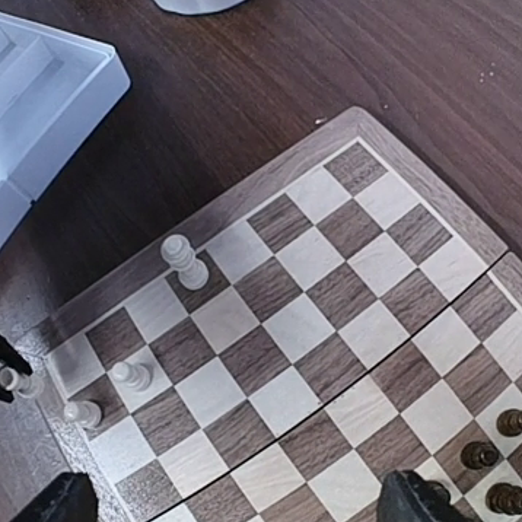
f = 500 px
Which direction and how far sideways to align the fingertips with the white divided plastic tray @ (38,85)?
7.1 inches left
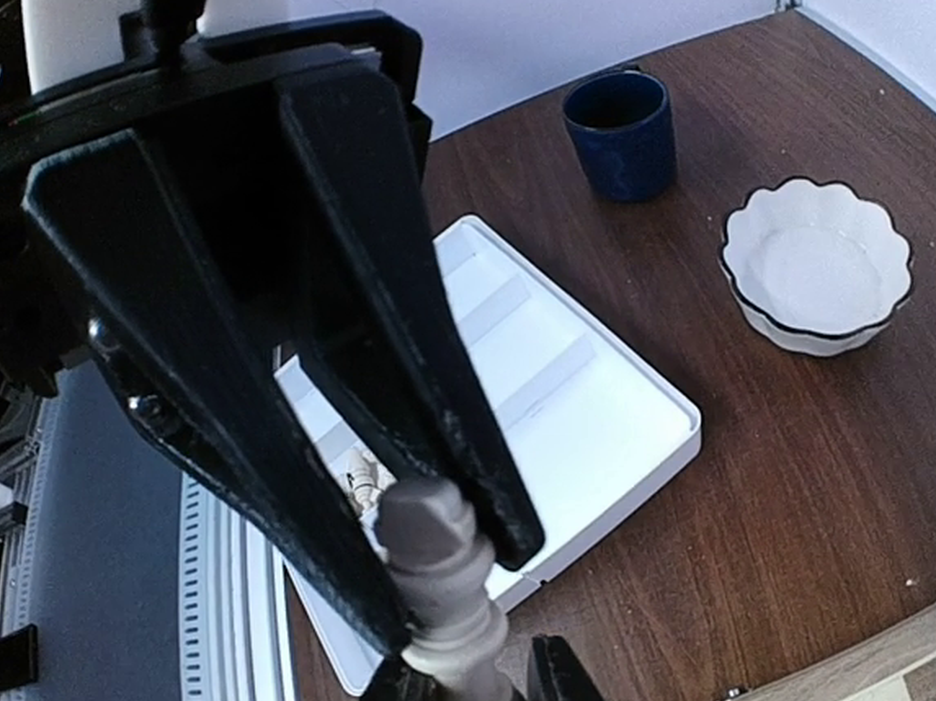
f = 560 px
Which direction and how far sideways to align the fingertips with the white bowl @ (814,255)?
9.8 inches right
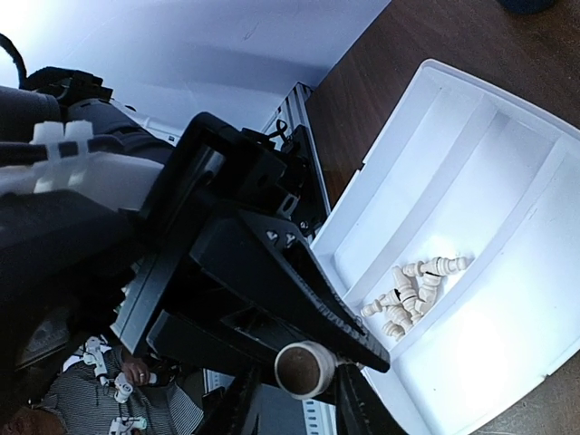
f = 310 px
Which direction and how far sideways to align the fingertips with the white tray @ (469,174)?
6.3 inches right
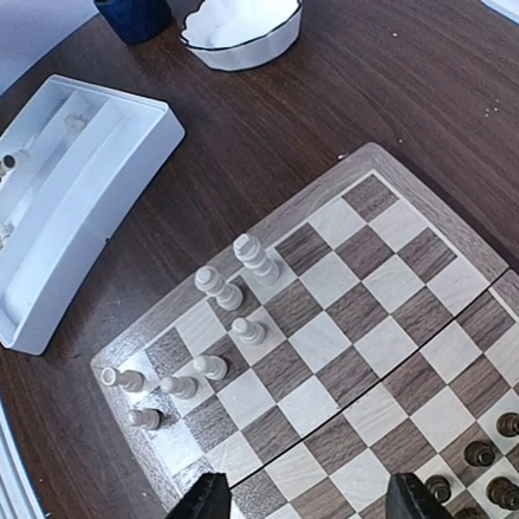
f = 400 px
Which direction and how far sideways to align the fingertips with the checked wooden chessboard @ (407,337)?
2.5 inches right
